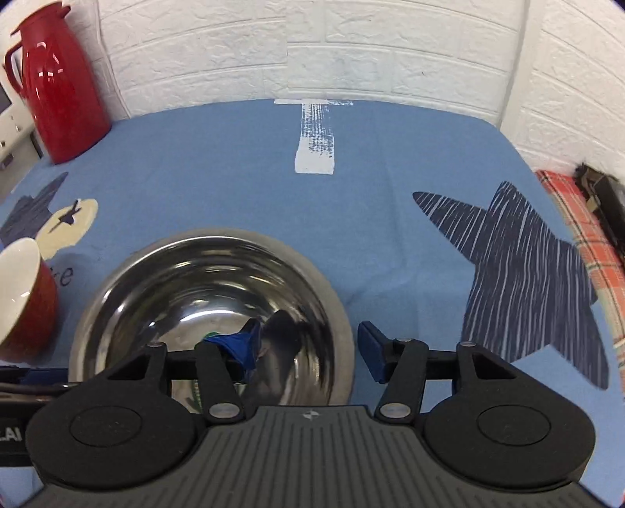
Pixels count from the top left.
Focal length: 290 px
the blue tablecloth seen at [390, 196] range from camera (m)	0.294
farther one between the steel bowl seen at [211, 312] and the point at [165, 61]	point at [165, 61]
depth of the point at [163, 317] (m)	0.158
